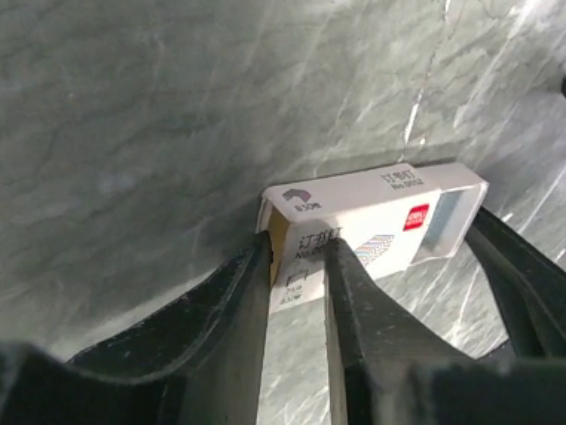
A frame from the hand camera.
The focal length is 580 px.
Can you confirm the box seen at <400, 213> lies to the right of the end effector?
Yes
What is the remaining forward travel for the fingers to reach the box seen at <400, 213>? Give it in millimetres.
14 mm
